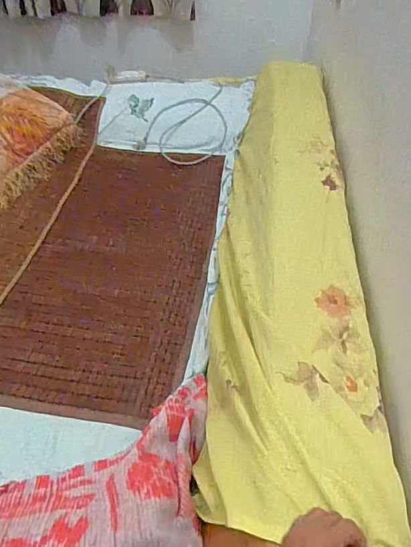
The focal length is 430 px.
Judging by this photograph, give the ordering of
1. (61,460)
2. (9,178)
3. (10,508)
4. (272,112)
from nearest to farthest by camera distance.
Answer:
(10,508), (61,460), (272,112), (9,178)

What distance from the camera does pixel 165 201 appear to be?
4.743 feet

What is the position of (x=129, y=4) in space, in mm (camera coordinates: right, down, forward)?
(-364, -1291, 2075)

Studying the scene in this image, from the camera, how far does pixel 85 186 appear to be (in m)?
1.46

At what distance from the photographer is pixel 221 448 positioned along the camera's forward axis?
0.64m

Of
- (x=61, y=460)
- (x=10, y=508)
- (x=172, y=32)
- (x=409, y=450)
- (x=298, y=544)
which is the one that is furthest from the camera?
(x=172, y=32)

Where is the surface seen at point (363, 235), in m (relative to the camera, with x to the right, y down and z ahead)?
(0.302, -0.072, 0.825)

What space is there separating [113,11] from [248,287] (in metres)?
1.89

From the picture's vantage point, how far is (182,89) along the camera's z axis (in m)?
1.75

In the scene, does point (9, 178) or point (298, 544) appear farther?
point (9, 178)

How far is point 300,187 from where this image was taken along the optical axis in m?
0.90

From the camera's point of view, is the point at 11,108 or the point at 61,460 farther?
the point at 11,108

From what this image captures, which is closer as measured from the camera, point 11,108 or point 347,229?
point 347,229

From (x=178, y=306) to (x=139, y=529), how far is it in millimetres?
580

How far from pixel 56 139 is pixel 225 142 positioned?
1.983 feet

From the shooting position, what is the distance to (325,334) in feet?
2.15

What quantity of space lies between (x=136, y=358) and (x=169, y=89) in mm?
1222

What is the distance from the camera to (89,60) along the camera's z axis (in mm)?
2171

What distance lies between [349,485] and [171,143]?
138.2cm

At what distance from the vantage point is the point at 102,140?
1.60 metres

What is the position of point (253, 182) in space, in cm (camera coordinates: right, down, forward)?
(12.6, -23.9, 114.3)

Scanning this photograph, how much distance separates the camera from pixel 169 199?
144.9 centimetres

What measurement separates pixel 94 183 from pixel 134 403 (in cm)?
84.0
